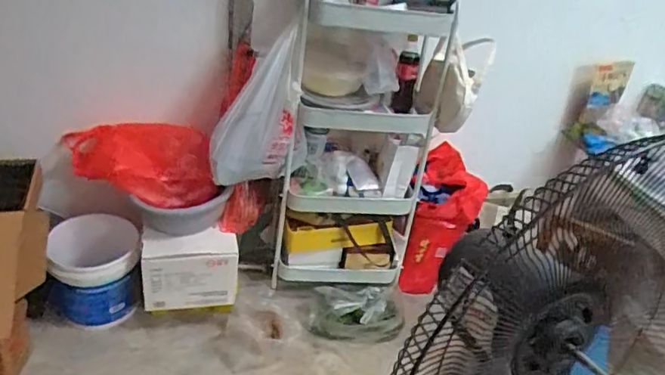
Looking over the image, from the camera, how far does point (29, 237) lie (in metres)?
1.324

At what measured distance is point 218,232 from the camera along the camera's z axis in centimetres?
151.1

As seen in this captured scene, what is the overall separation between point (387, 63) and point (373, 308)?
71.9cm

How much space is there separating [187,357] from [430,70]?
1123 mm

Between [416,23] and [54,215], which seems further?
[54,215]

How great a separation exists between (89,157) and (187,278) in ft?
1.446

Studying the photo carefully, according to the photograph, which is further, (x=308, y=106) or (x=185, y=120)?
(x=185, y=120)

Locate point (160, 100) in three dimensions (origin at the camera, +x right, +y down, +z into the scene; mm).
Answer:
(-499, -251, 1563)

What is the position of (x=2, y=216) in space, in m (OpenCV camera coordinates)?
(-0.806, 0.071, 1.315)

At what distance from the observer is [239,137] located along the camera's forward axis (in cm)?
146.6

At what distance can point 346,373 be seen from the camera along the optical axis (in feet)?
5.256

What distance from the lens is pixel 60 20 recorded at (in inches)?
56.82

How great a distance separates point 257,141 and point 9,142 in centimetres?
70.9

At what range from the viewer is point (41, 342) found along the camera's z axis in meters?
1.511

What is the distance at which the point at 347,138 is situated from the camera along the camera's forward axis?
1523 mm

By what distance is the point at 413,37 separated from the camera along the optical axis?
1.445 m

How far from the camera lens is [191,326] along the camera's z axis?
1612mm

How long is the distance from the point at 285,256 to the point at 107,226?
524 millimetres

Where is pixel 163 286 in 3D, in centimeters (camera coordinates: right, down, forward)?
(-47.6, 28.0, 151.6)

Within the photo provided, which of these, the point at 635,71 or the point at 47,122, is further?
the point at 635,71

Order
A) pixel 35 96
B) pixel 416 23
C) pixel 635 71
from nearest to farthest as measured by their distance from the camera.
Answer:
pixel 416 23 < pixel 35 96 < pixel 635 71

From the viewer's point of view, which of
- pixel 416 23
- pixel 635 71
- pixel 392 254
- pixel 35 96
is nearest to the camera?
pixel 416 23

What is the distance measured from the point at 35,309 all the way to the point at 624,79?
80.15 inches
